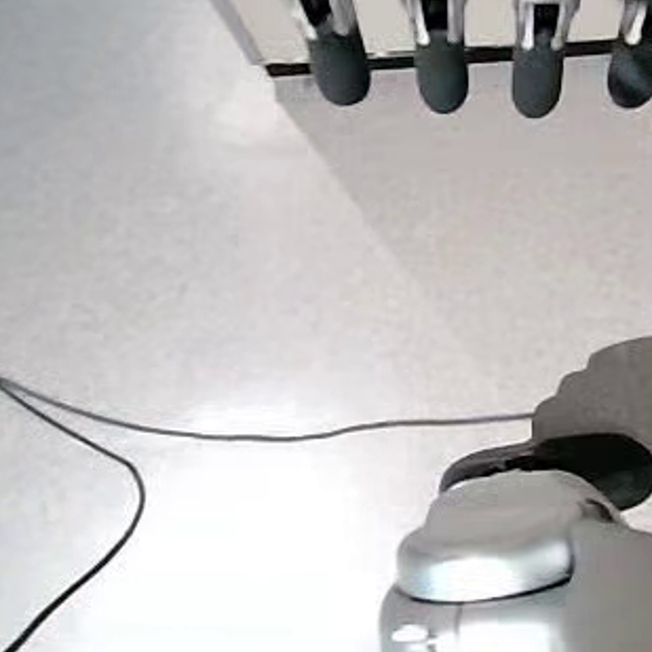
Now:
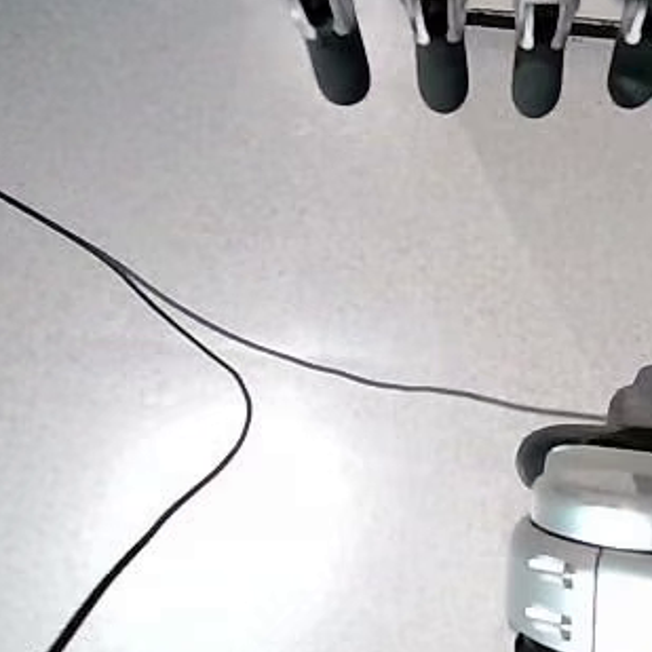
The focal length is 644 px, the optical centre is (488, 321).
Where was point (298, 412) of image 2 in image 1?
[199, 490]
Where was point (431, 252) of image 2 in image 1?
[319, 306]
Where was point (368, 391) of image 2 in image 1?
[281, 449]
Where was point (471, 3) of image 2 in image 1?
hidden
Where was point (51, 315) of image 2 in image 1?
out of view
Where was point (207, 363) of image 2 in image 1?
[105, 463]
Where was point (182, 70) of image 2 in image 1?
[36, 171]
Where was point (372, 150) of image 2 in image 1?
[243, 216]
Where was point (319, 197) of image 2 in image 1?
[197, 272]
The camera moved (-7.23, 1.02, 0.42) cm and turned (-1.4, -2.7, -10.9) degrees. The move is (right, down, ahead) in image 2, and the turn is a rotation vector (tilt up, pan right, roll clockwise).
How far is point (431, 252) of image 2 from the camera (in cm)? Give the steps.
In image 1: (319, 306)
Lens distortion: small
With the camera's turn undone = (319, 306) rotated by (1.4, 2.7, 10.9) degrees = (358, 262)
Shift in x = 358 − 431 = -73 px
Pixels from centre = 358 − 488 = -130 px
Depth = (focal length × move right − pixels from centre × move ahead) / shift = (644 × (-7.23) − (-130) × 0.42) / (-73) = (-4656.12 − (-54.6)) / (-73) = -4601.52 / (-73) = 63.0 cm
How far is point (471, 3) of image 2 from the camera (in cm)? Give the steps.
In image 1: hidden, so can't triangulate
Depth by eye ≈ 66.6 cm
